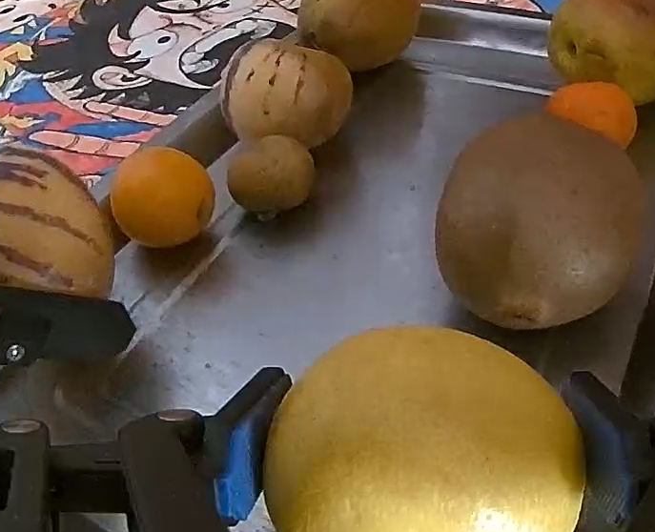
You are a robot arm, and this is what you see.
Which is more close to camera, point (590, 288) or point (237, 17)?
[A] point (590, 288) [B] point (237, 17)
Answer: A
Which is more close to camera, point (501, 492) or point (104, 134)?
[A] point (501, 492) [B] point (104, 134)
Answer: A
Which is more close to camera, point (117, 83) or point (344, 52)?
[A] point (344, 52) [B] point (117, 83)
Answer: A
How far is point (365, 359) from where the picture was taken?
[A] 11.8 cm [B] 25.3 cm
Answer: A
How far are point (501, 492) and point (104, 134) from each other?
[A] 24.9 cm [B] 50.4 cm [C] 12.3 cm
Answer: A
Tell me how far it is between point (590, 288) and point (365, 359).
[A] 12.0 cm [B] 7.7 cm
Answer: B
